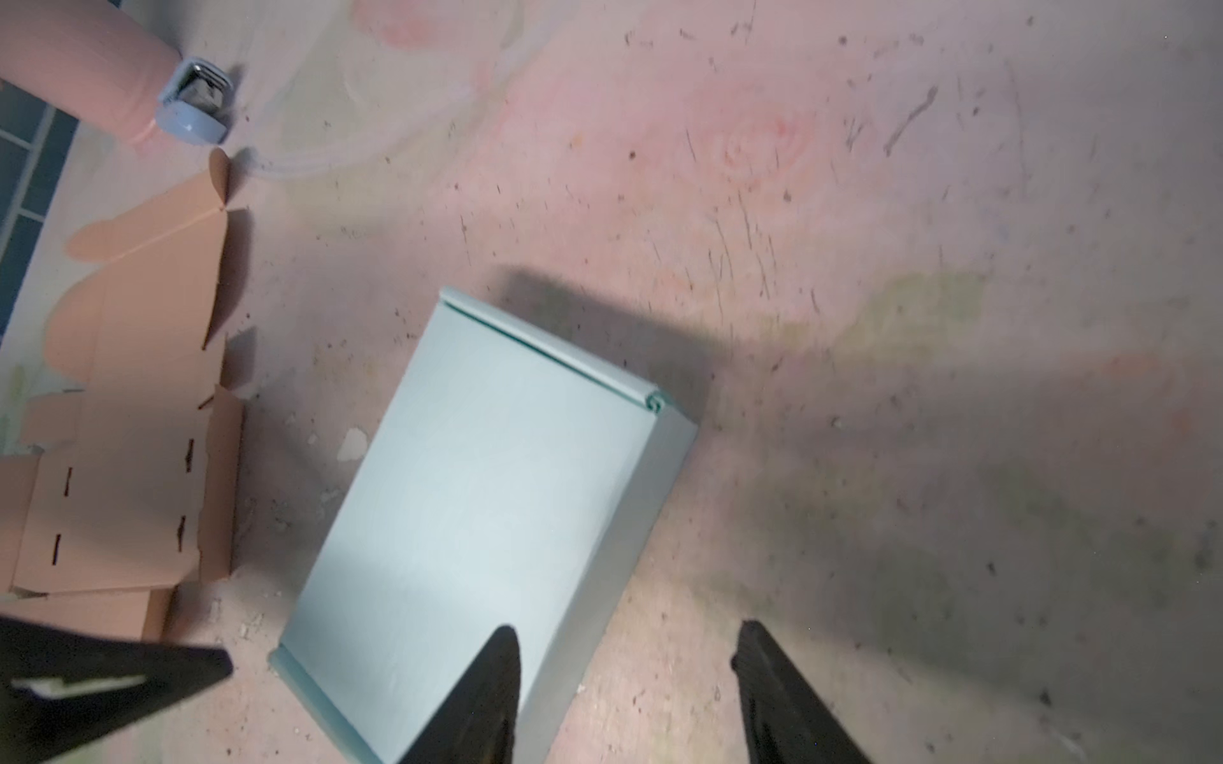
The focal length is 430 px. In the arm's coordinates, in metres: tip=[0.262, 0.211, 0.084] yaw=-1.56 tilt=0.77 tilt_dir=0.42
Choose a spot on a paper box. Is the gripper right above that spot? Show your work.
Paper box: at (511, 486)
Going straight down, the gripper lands at: (689, 588)
Gap right in the image ≈ -0.051 m
Gap up in the image ≈ 0.035 m
Image right, in the arm's axes = (cos(yaw), sin(yaw)) = (cos(-1.56), sin(-1.56)) = (0.011, -1.000)
Image up, in the arm's axes = (-sin(yaw), cos(yaw)) = (1.000, 0.011)
Move = gap right × image right + gap up × image up = -0.051 × (0.011, -1.000) + 0.035 × (1.000, 0.011) = (0.034, 0.051) m
Goal = tip + move = (0.262, 0.211) + (0.034, 0.051) = (0.296, 0.262) m
Length of the move = √(0.034² + 0.051²) = 0.061 m
Lined up (within 0.02 m)? 0.061 ≥ 0.02, so no
